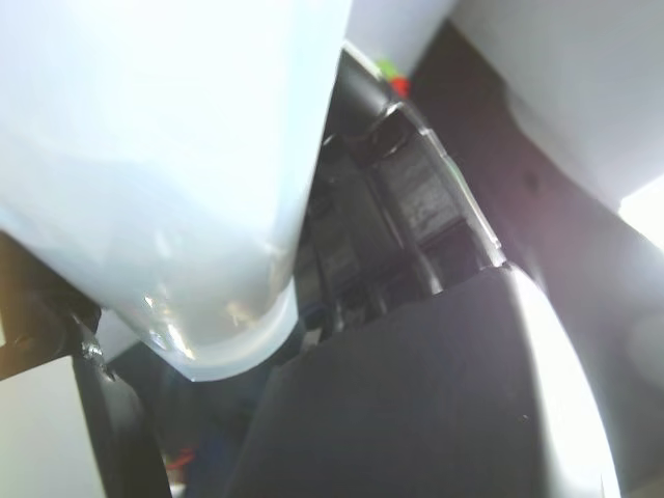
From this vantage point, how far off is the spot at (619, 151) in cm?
36.8
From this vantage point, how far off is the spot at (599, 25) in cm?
31.1
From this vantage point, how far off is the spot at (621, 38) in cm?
30.7
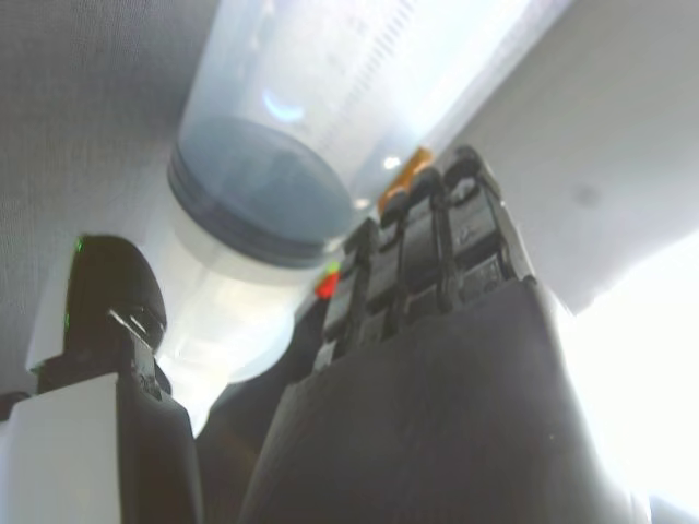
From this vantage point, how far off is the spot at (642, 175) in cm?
41.9
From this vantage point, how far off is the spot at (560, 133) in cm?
42.8
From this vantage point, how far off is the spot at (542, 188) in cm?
46.1
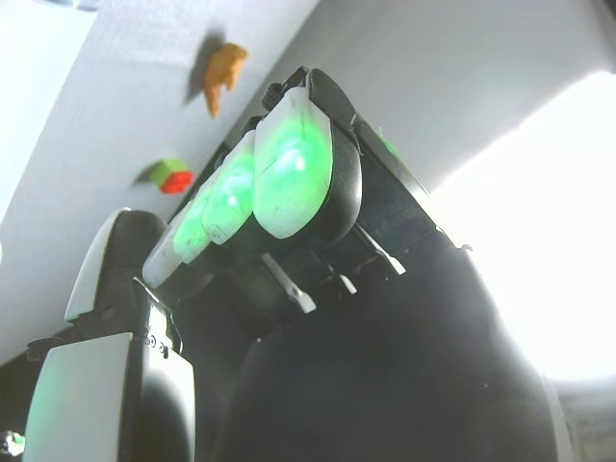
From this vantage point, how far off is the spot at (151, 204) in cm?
44.7
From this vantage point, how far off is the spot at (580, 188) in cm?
48.0
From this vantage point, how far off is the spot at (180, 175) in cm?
38.0
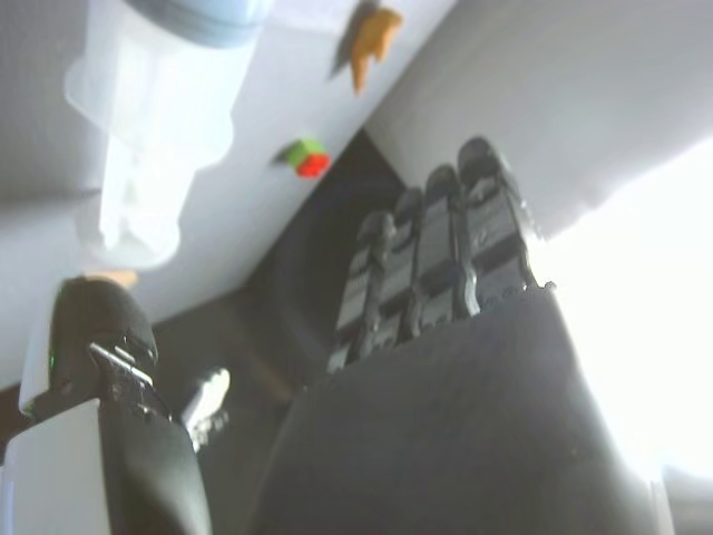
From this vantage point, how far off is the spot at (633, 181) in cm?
46.1
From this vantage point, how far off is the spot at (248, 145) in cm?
38.0
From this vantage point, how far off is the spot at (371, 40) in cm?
29.8
